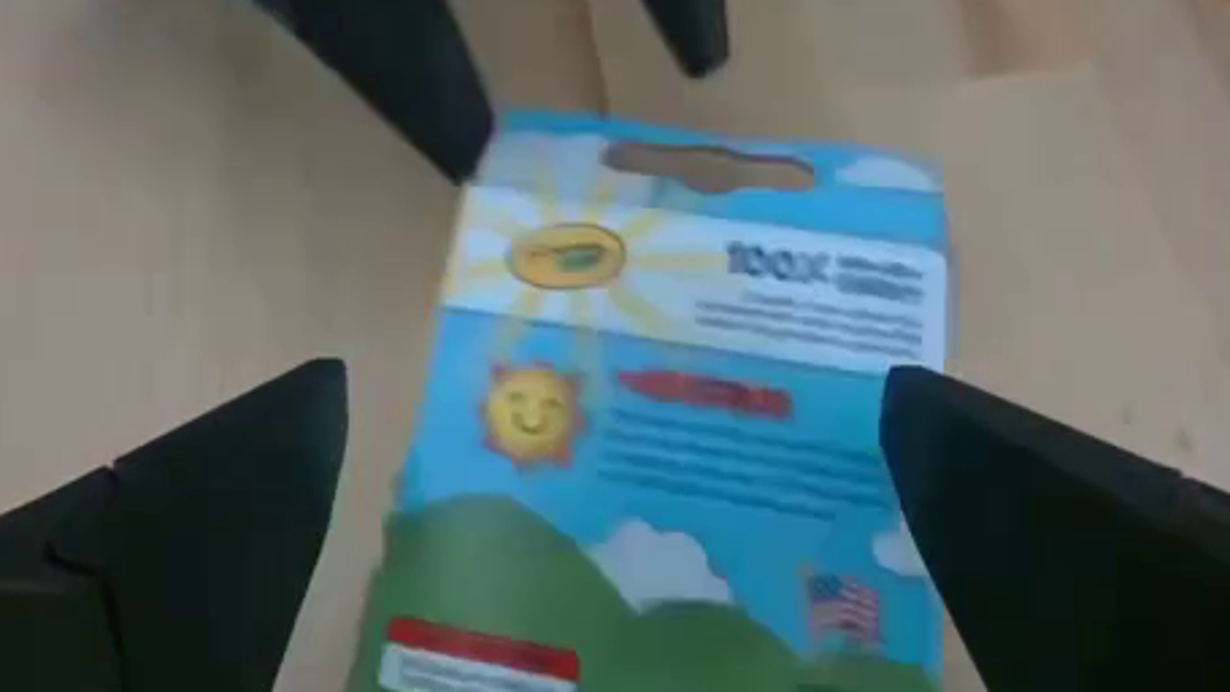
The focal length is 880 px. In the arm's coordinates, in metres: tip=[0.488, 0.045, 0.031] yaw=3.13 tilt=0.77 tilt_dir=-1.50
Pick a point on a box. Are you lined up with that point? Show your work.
Box: at (677, 441)
Spot straight below the gripper: (630, 419)
Offset right in the image ≈ 0.006 m
Offset up in the image ≈ -0.003 m
Image right, in the arm's axes = (cos(yaw), sin(yaw)) = (cos(3.13), sin(3.13)) = (-1.000, 0.012)
Image up, in the arm's axes = (-sin(yaw), cos(yaw)) = (-0.012, -1.000)
Move = offset right × image right + offset up × image up = 0.006 × (-1.000, 0.012) + (-0.003) × (-0.012, -1.000) = (-0.006, 0.003) m
New position = tip + move = (0.488, 0.045) + (-0.006, 0.003) = (0.482, 0.048) m
Length of the move = √((-0.006)² + 0.003²) = 0.007 m
Lined up (within 0.02 m)? 0.007 < 0.02, so yes
